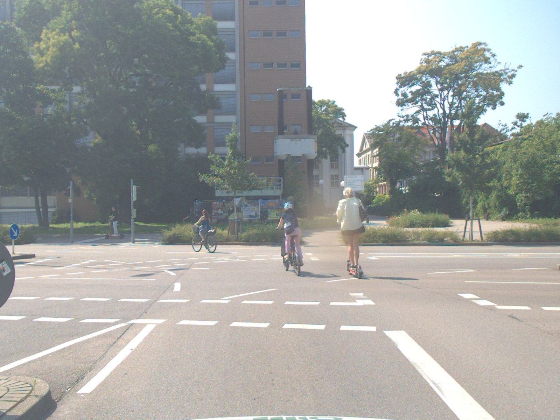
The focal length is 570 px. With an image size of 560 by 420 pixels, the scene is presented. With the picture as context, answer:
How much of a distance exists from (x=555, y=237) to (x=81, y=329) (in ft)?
84.5

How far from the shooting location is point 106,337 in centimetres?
640

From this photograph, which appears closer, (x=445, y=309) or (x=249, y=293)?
(x=445, y=309)

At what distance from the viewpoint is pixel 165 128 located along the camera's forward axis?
42329 millimetres

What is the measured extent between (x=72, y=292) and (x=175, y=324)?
4280 mm

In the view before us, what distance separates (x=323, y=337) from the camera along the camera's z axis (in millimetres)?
6421

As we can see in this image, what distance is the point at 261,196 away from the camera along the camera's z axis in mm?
40842

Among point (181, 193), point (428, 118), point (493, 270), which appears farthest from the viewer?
point (428, 118)

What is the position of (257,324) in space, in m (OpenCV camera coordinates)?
(-0.28, 1.37, 7.04)

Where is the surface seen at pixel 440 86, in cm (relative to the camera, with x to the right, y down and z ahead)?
(1700, -1242, 6007)

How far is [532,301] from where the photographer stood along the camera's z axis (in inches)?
339

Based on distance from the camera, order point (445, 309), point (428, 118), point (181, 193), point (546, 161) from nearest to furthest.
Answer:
1. point (445, 309)
2. point (546, 161)
3. point (181, 193)
4. point (428, 118)

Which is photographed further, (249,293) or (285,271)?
(285,271)

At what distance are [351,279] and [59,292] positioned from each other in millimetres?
5725

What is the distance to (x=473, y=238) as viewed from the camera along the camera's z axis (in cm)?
2716

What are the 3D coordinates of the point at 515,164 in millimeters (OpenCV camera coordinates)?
(14644, -2689, 35475)

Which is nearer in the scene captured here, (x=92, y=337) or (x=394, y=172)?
(x=92, y=337)

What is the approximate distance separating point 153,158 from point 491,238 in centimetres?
2414

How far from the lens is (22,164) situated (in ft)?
122

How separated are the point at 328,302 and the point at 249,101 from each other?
61.0 metres

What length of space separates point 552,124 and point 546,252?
20890 mm

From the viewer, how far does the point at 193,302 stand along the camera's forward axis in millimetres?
8986

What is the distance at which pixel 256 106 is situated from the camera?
223 feet
